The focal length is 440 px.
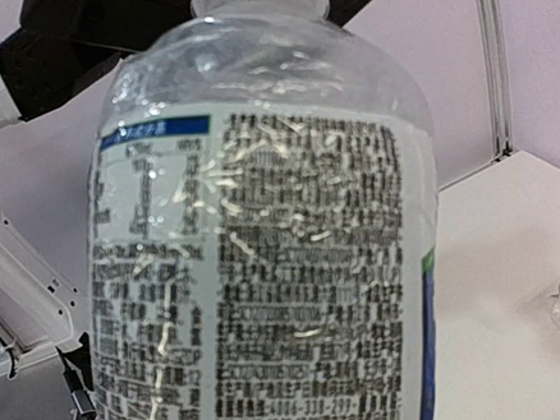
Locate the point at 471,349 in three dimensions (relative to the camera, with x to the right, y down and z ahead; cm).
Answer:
(22.3, 16.2, 45.9)

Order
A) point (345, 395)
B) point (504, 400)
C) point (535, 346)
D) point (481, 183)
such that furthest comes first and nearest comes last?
point (481, 183) → point (535, 346) → point (504, 400) → point (345, 395)

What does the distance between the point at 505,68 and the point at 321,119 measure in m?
0.817

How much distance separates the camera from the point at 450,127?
0.760 metres

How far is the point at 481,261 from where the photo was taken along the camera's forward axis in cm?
56.8

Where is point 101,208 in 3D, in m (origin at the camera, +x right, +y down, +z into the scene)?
(-0.025, 0.000, 0.058)

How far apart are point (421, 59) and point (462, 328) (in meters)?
0.443

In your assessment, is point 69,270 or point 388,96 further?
point 69,270

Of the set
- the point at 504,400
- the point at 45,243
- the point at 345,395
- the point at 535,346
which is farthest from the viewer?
the point at 45,243

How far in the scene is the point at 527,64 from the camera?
658 mm

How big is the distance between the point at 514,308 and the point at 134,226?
543 millimetres

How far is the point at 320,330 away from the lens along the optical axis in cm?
5.5

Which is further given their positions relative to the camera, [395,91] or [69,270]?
[69,270]

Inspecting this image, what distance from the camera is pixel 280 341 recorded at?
5.4 cm

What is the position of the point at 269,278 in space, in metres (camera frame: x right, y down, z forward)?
(-0.001, 0.009, 0.055)

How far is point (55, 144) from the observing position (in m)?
0.570

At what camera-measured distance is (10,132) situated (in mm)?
538

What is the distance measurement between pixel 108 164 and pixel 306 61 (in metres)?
0.033

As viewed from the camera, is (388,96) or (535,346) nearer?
(388,96)

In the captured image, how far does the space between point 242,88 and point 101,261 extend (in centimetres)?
3.1

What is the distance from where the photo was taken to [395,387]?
57mm

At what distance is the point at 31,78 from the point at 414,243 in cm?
27.0

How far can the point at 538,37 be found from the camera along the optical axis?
1.978 feet
